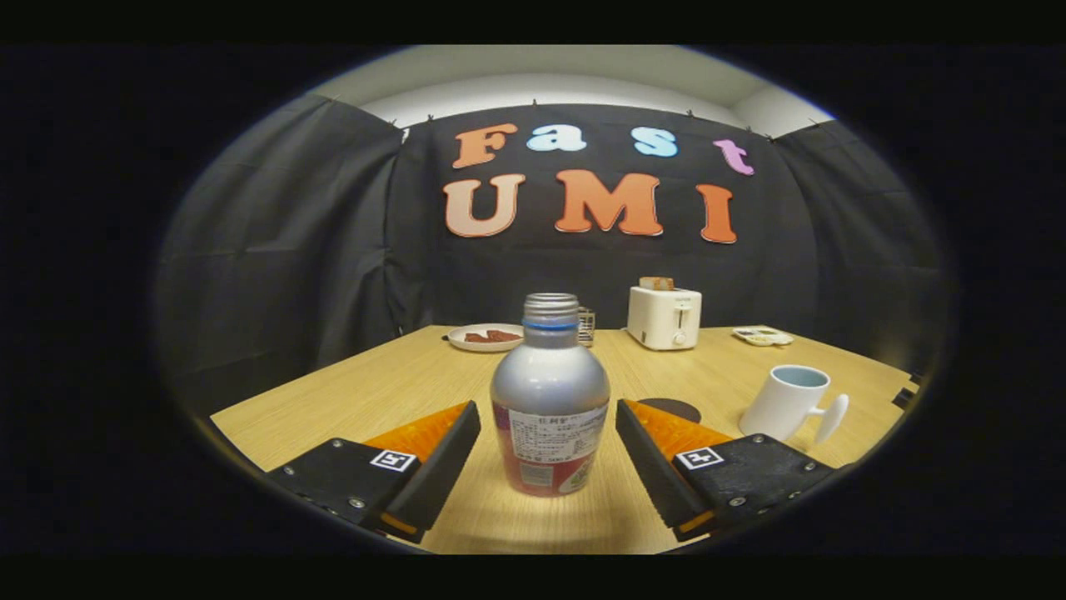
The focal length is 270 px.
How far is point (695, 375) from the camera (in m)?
0.38
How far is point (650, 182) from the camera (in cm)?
70.2
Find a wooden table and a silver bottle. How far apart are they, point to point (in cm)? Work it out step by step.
Wooden table: pixel (400, 384), depth ~ 36.1 cm
Silver bottle: pixel (550, 392), depth ~ 12.9 cm
Offset across the image ~ 23.0 cm
Depth offset = 36.1 - 12.9 = 23.2 cm
Straight-line distance = sqrt(offset across the image**2 + depth offset**2) = sqrt(23.0**2 + 23.2**2) = 32.7 cm
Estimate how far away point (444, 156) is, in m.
0.78
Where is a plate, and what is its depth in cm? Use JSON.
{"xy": [485, 348], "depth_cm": 52.5}
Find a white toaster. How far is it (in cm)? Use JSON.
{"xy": [664, 317], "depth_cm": 48.2}
